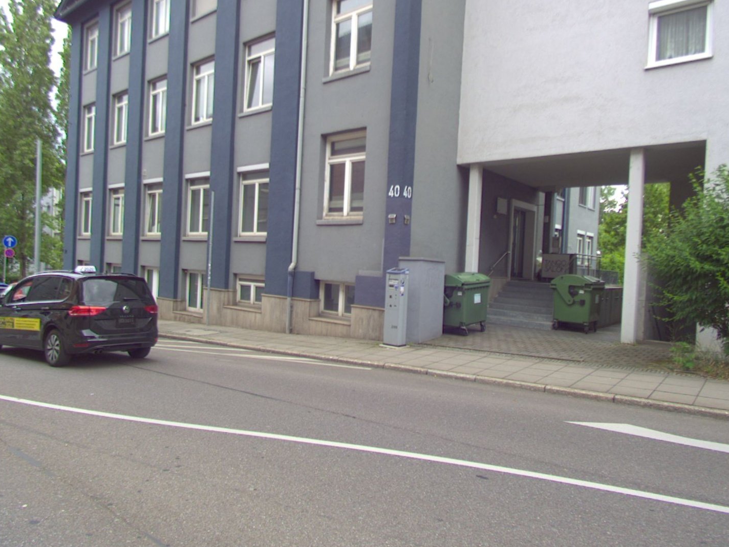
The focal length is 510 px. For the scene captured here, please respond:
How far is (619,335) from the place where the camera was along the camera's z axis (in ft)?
43.8

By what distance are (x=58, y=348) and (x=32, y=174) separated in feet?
94.1

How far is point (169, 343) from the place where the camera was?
28.5 ft

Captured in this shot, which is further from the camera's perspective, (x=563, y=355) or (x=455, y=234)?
(x=455, y=234)

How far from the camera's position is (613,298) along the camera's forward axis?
51.3 ft

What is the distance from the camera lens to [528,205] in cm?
1790

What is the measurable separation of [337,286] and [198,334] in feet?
14.0

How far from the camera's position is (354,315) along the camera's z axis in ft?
41.2

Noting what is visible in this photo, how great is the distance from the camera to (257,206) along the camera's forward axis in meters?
15.5

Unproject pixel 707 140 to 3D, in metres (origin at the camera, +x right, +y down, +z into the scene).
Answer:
(6.91, -2.61, 10.60)

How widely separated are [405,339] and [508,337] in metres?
2.74

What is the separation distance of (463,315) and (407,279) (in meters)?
1.80

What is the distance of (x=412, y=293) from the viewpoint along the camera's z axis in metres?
11.6

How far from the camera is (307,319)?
536 inches

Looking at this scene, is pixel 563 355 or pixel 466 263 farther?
pixel 466 263

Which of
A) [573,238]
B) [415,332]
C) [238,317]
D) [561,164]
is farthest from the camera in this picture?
[573,238]

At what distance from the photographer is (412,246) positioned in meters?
12.4

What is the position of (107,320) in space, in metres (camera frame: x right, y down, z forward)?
(-4.07, 0.73, 7.91)

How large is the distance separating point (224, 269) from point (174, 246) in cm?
308

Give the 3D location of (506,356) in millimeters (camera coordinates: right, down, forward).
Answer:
(2752, 1561, 10137)

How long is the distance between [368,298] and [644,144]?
6.84 meters

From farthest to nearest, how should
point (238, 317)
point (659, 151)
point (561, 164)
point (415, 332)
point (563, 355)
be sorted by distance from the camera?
point (238, 317) > point (561, 164) > point (659, 151) > point (415, 332) > point (563, 355)

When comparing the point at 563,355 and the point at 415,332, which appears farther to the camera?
the point at 415,332
